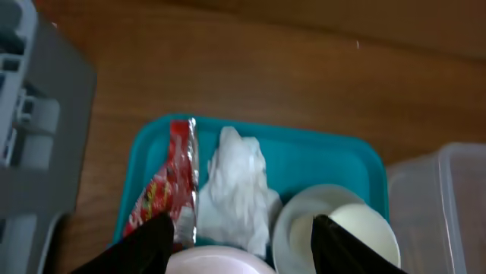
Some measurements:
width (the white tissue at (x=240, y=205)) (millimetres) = 84
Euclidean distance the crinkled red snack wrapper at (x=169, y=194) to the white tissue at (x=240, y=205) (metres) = 0.074
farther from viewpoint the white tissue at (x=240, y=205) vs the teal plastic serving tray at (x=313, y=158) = teal plastic serving tray
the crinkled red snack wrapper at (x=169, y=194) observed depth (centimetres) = 25.6
